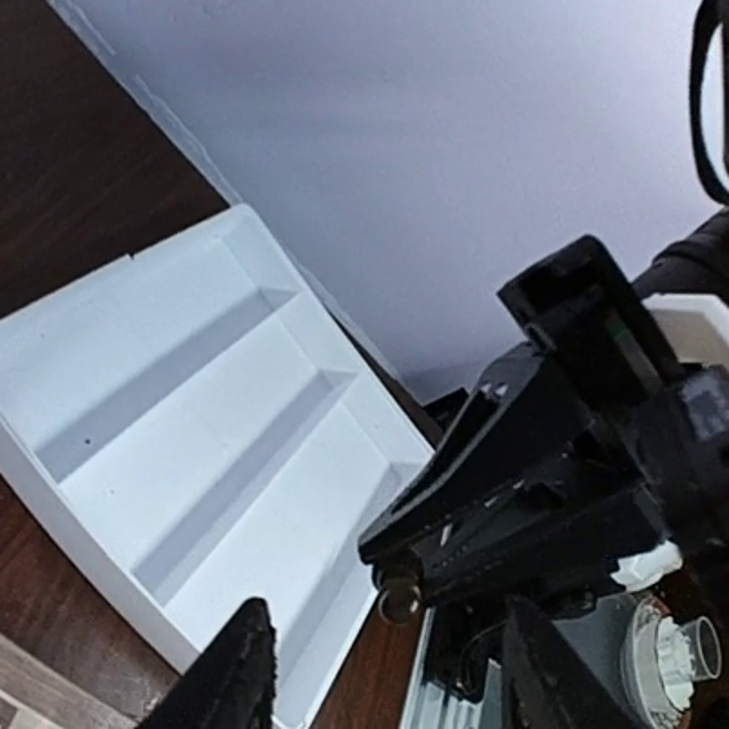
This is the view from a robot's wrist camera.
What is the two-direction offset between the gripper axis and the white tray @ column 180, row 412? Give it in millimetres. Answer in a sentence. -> Aligning the claw with the white tray @ column 180, row 412 in the end effector's frame takes 134 millimetres to the left and 125 millimetres down.
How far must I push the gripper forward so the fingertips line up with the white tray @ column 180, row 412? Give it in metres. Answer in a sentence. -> To be level with the white tray @ column 180, row 412, the gripper must still advance 0.248 metres.
